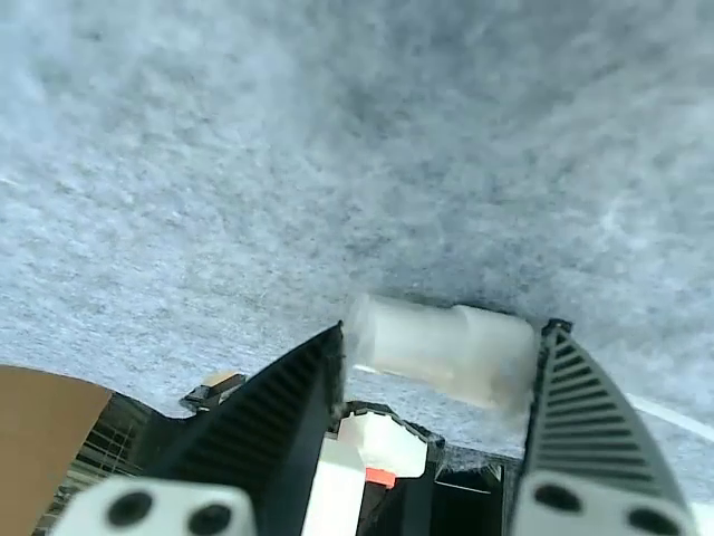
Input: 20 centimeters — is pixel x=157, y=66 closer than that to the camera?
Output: Yes
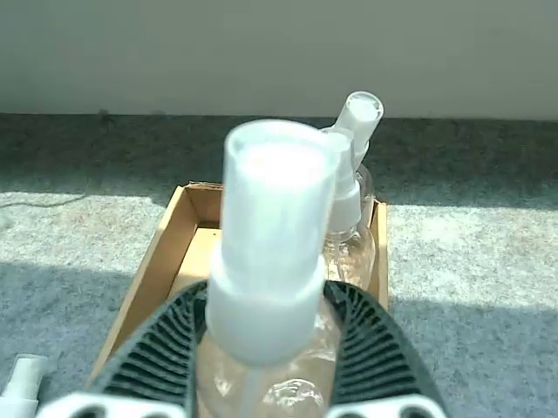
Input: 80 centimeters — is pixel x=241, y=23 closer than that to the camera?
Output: Yes
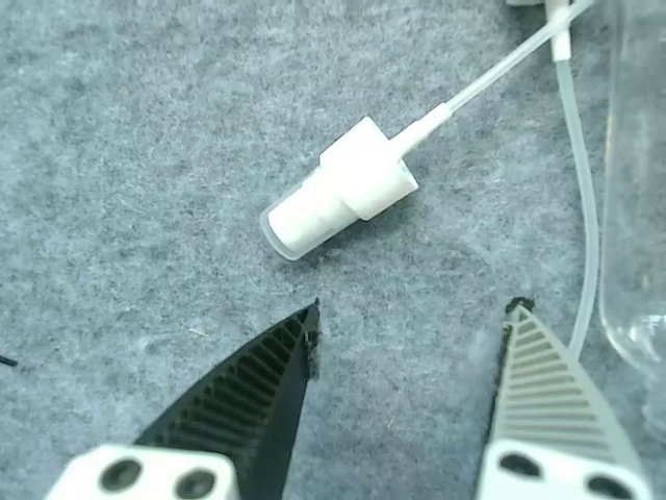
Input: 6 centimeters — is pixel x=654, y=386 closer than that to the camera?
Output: No
